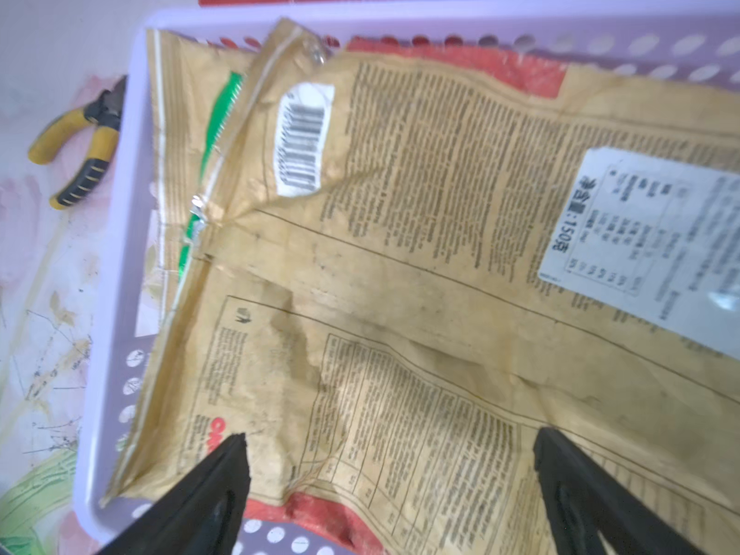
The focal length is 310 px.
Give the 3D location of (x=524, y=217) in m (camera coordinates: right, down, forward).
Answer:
(0.059, -0.021, 0.115)

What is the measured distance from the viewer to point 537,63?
0.11 meters

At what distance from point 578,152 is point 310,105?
106mm

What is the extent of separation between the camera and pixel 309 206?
0.422 ft

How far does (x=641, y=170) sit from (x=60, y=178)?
0.43 metres

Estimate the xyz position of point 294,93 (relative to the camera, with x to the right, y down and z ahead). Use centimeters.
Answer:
(-3.1, -7.2, 13.1)

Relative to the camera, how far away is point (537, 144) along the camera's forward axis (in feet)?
0.37

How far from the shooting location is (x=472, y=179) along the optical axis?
0.380 feet

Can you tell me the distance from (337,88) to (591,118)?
9.6 centimetres

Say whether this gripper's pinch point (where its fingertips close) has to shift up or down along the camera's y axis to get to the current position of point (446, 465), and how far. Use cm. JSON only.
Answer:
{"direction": "down", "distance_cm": 2.0}

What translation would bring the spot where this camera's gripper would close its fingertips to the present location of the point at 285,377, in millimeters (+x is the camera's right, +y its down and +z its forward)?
(-43, -9, 41)

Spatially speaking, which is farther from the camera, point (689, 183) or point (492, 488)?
point (492, 488)

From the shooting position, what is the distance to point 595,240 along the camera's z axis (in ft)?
0.36

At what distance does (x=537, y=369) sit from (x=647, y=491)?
52 mm

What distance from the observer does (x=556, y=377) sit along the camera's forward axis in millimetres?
119

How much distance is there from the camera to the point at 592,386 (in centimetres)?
11.4

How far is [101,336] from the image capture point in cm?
17.2

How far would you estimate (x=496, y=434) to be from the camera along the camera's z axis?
0.387ft

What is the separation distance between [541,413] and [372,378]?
69 mm

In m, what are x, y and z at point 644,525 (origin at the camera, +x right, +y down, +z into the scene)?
(0.054, 0.045, 0.058)

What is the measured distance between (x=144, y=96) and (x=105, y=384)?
0.463ft

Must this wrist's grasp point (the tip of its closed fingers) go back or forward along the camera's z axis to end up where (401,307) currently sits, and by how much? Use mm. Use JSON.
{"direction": "forward", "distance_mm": 24}

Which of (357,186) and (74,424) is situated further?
(74,424)

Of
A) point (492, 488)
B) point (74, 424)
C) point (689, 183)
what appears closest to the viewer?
point (689, 183)

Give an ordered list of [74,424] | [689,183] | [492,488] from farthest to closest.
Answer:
[74,424], [492,488], [689,183]

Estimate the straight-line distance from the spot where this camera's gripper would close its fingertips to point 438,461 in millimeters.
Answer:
38

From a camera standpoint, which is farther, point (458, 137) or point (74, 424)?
point (74, 424)
